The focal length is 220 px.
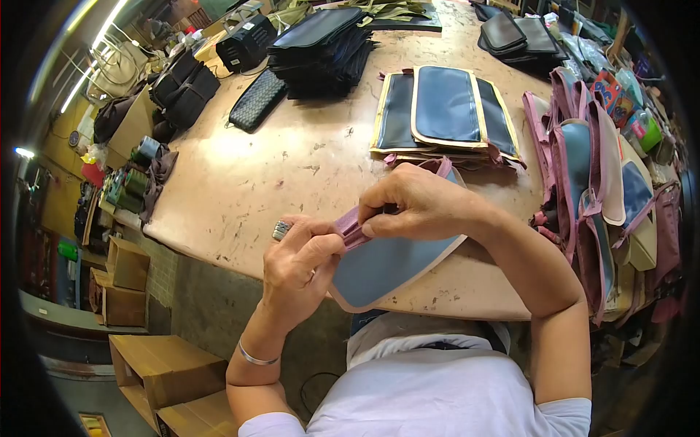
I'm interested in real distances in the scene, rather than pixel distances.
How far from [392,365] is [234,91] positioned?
2.566 feet

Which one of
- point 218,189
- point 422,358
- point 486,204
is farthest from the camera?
point 218,189

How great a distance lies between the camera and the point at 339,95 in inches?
16.10

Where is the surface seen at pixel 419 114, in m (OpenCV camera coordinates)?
(0.108, -0.178, 0.331)

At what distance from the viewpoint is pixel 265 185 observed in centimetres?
40.0

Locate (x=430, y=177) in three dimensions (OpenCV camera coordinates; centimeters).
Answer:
(5.9, -3.4, 16.8)

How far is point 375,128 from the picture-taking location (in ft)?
1.230

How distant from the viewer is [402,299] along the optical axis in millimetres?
299

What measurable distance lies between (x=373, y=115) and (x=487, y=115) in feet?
0.719

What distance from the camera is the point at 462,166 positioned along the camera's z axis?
32.3 centimetres

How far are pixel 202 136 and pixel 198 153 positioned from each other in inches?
2.65

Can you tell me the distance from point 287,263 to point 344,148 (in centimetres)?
28.0

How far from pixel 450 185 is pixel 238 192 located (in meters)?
0.397

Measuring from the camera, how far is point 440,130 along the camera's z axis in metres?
0.310

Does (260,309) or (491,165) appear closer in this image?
(260,309)

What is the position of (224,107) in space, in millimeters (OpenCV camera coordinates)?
(-390, -341, 521)

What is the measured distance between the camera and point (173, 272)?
1267 millimetres

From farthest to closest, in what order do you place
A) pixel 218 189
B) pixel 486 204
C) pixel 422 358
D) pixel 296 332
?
pixel 296 332 → pixel 218 189 → pixel 422 358 → pixel 486 204

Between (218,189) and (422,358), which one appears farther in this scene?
(218,189)

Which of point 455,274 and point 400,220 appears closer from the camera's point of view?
point 400,220

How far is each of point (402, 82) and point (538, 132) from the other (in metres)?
0.289

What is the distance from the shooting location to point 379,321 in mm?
400

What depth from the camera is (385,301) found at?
11.88 inches
